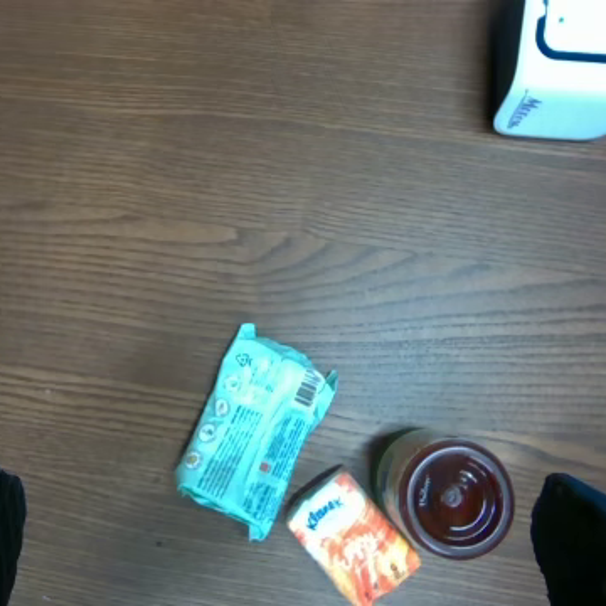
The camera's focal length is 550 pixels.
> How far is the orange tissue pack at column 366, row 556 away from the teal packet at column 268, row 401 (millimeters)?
115 millimeters
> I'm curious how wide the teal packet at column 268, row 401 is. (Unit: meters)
0.069 meters
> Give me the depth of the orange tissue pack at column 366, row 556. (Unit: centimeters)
34.4 centimeters
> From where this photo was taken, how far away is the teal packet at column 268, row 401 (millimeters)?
365 millimeters
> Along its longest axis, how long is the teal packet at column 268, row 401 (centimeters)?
11.4 centimeters
